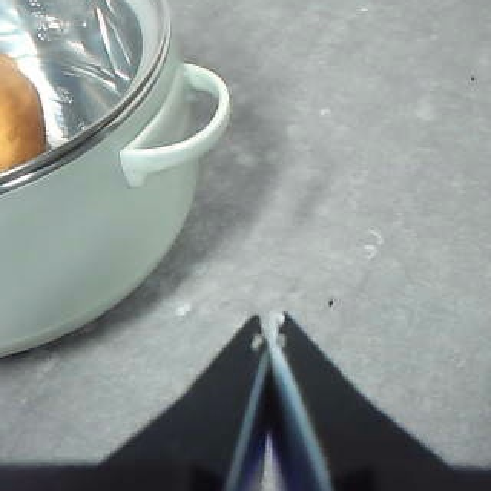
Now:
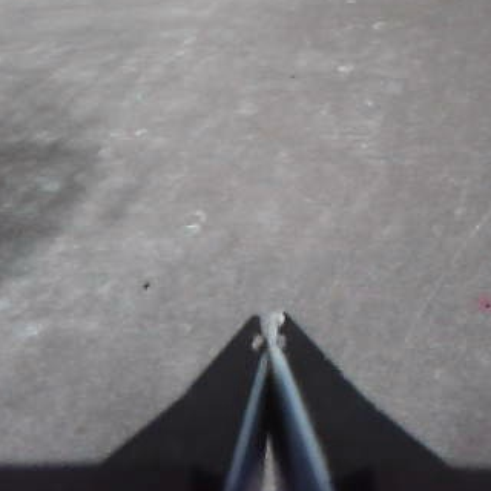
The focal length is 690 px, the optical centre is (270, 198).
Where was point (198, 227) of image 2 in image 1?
[376, 251]
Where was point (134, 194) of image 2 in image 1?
[319, 192]
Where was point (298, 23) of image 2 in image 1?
[484, 1]
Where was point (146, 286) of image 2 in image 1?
[331, 304]
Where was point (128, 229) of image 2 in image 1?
[315, 233]
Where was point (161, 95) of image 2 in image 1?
[344, 67]
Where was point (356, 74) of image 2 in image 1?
out of view
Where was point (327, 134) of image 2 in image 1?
out of view
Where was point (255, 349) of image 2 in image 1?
on the gripper
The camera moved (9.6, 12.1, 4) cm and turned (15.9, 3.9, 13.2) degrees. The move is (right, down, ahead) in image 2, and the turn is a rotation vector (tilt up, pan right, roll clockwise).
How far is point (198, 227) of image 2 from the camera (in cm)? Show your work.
In image 1: (376, 251)
Lens distortion: small
Without the rotation = (376, 251) rotated by (-15.9, -3.9, -13.2) degrees = (366, 428)
Shift in y = 428 − 227 = 201 px
Pixels from centre = 428 − 198 = 230 px
Depth = (focal length × move down − pixels from centre × move ahead) ÷ shift = (690 × 12.1 − 230 × 4) ÷ 201 = (8349 − 920) ÷ 201 = 7429 ÷ 201 = 37.0 cm
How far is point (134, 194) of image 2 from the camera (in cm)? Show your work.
In image 1: (319, 192)
Lens distortion: small
Without the rotation = (319, 192) rotated by (-15.9, -3.9, -13.2) degrees = (293, 380)
Shift in y = 380 − 194 = 186 px
Pixels from centre = 380 − 198 = 182 px
Depth = (focal length × move down − pixels from centre × move ahead) ÷ shift = (690 × 12.1 − 182 × 4) ÷ 186 = (8349 − 728) ÷ 186 = 7621 ÷ 186 = 41.0 cm
